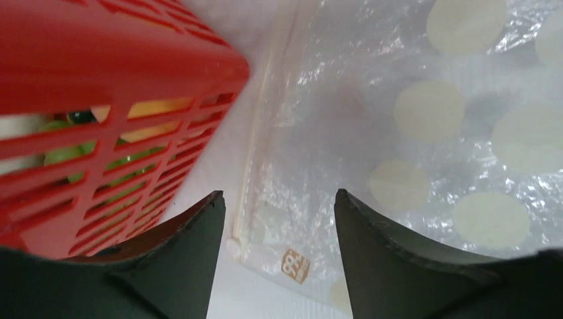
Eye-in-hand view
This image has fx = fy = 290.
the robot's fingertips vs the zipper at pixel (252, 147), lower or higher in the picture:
lower
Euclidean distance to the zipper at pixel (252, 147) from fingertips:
2.6 in
